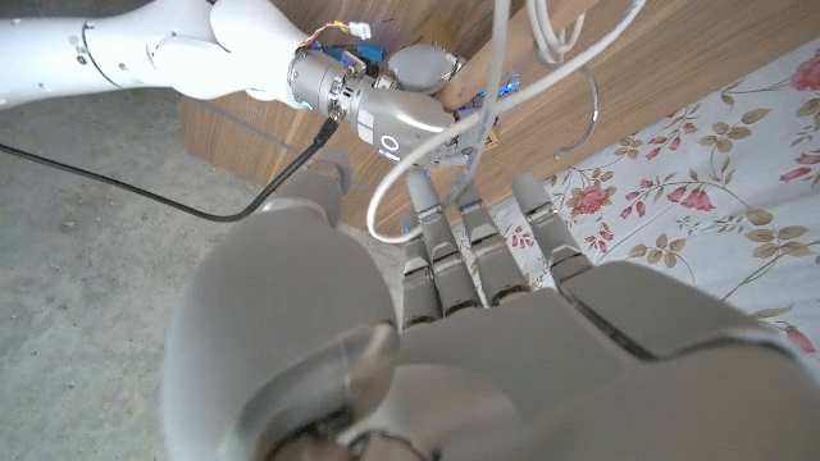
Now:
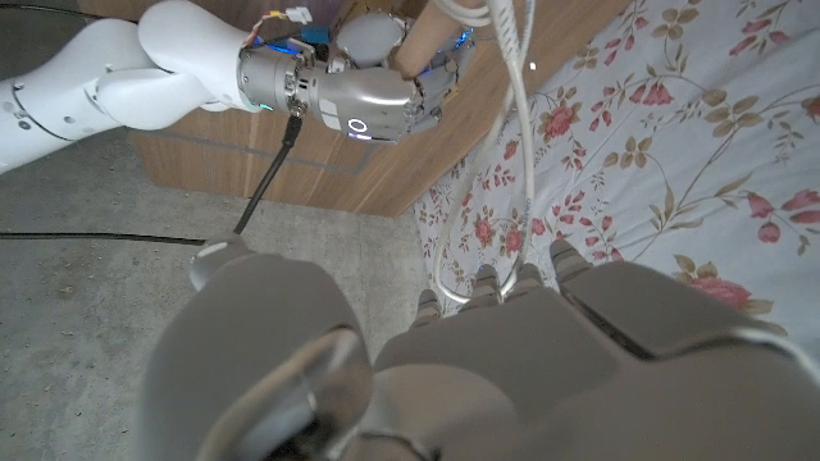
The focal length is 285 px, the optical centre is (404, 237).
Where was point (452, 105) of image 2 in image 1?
[488, 156]
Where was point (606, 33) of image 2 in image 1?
[652, 130]
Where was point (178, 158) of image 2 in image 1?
[217, 133]
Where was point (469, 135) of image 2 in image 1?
[497, 189]
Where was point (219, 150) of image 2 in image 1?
[257, 136]
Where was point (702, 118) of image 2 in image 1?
[743, 234]
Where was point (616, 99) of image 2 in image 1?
[653, 193]
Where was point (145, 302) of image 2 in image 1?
[139, 259]
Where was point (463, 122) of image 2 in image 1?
[494, 175]
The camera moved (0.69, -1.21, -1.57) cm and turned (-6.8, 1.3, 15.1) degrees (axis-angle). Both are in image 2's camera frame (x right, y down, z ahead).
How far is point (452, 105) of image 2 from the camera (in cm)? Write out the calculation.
Same point in image 1: (488, 156)
Lens distortion: small, but non-square pixels can throw off triangulation
Depth ≈ 61.6 cm
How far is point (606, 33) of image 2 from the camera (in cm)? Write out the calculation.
Same point in image 1: (652, 130)
Lens distortion: small, but non-square pixels can throw off triangulation
Depth ≈ 50.0 cm
